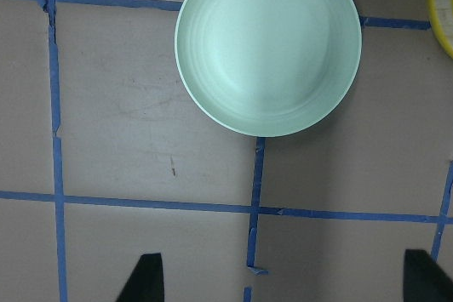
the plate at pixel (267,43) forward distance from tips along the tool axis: 29.7 cm
